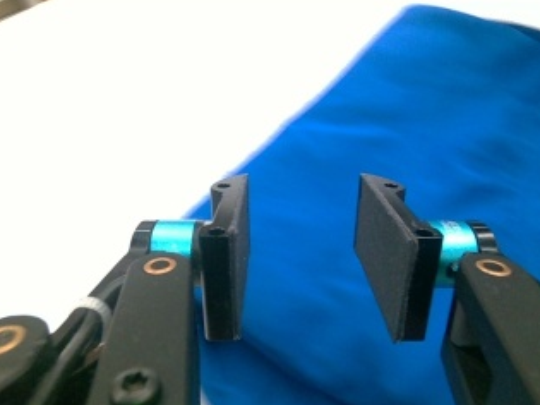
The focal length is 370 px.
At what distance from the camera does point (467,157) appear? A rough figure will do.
21 centimeters.

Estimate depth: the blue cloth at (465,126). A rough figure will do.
23 centimeters.

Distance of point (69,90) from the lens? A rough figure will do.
29 centimeters.

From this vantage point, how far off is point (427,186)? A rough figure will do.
20 centimeters.

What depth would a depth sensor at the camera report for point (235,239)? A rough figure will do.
8 centimeters.

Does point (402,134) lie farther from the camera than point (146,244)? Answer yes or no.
Yes.

